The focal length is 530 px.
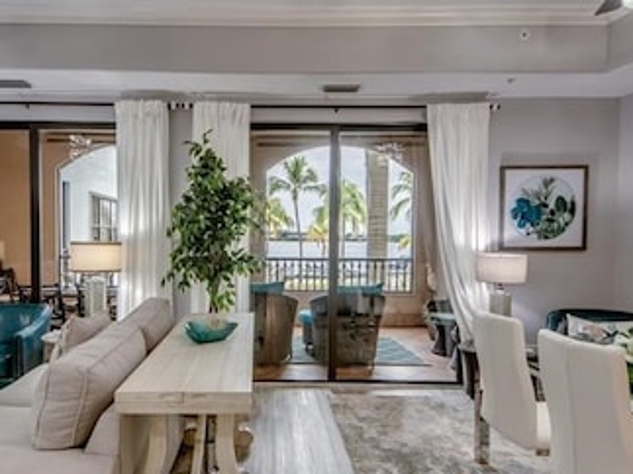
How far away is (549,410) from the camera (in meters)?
2.31

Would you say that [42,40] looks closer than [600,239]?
Yes

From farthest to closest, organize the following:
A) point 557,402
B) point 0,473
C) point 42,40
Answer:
point 42,40 > point 557,402 > point 0,473

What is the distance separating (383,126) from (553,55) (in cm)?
149

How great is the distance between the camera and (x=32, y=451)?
1835 mm

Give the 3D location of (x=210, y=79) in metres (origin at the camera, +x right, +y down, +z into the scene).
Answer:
(-0.84, -1.22, 4.02)

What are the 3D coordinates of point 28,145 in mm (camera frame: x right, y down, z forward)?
(-2686, -843, 4637)

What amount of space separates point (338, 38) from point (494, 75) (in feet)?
4.00

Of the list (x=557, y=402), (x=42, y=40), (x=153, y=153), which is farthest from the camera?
(x=153, y=153)

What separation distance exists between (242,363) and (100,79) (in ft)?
9.20

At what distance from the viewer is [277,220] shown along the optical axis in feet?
17.0

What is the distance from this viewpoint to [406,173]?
5159 millimetres

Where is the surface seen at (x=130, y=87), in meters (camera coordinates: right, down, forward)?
(-1.57, -1.24, 4.25)

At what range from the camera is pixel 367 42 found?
3.91 metres

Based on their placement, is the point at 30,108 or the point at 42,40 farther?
the point at 30,108

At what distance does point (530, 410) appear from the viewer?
8.45 ft

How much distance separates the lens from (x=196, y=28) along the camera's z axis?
12.5 feet

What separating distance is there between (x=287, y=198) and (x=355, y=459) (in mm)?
2597

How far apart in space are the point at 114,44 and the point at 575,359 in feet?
11.5

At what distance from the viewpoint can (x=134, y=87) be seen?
4.25 meters

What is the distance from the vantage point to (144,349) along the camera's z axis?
2.50m

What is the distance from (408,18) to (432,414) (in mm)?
2986

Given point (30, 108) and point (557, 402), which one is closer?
point (557, 402)
